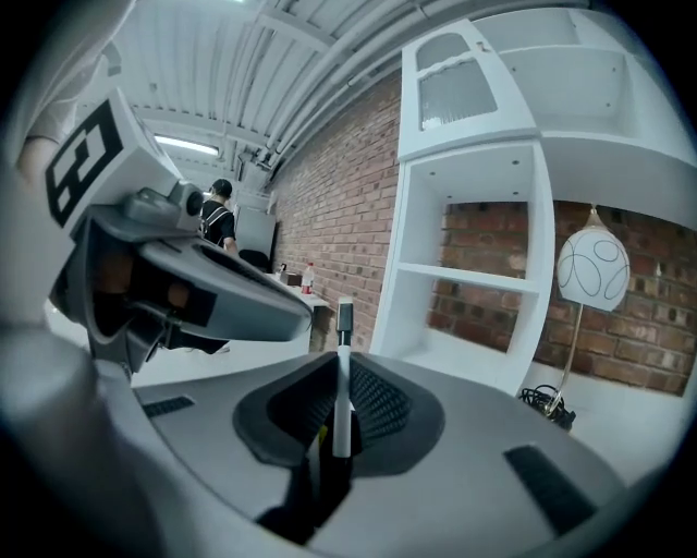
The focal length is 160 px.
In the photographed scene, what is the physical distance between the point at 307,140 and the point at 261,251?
1.595 meters

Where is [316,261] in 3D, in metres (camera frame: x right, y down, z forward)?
(-0.236, -0.092, 1.230)

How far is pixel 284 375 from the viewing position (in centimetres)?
6.8

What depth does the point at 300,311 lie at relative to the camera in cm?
9.7

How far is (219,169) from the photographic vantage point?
2.864 m

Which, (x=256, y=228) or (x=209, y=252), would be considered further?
(x=256, y=228)

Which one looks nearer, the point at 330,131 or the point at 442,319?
the point at 442,319

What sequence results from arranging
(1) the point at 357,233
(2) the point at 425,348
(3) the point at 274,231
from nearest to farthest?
(2) the point at 425,348
(1) the point at 357,233
(3) the point at 274,231

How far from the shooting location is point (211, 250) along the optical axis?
96 millimetres

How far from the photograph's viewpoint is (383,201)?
77.2 centimetres

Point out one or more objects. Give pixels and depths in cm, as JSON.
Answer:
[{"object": "thin white pen", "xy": [344, 364], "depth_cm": 10.8}]

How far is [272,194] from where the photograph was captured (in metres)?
2.676

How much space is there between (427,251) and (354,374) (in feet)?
1.348

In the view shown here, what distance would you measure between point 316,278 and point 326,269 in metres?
0.137

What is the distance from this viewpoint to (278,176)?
272.4 cm

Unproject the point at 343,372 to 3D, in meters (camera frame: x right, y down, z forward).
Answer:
(-0.003, 0.070, 0.106)

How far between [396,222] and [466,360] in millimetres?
421

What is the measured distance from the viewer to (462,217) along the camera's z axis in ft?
1.602
